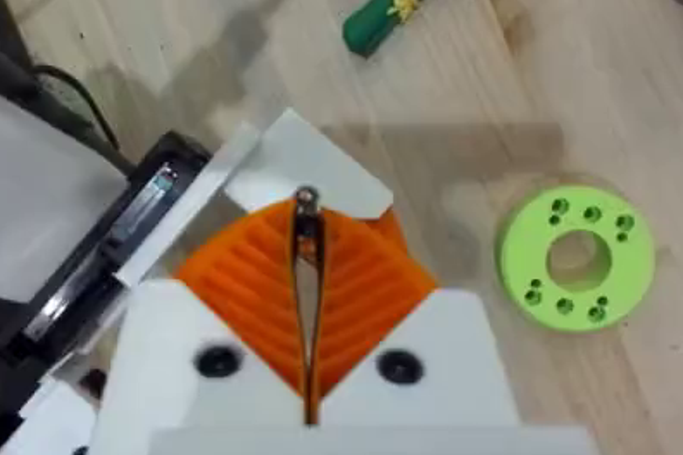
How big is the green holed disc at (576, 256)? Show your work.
Real size ≈ 9.0 cm
Edge pixels: (523, 203), (631, 311)
Size in pixels = √((631 − 523)² + (311 − 203)²) = 153 px
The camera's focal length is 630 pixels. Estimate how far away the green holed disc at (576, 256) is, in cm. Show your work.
Depth = focal length × real size / size in pixels = 630 × 9.0 / 153 = 37.1 cm
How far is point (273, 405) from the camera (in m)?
0.12
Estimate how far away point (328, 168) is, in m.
0.23
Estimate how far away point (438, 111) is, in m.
0.40
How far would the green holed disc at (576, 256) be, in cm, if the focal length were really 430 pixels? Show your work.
Depth = focal length × real size / size in pixels = 430 × 9.0 / 153 = 25.3 cm
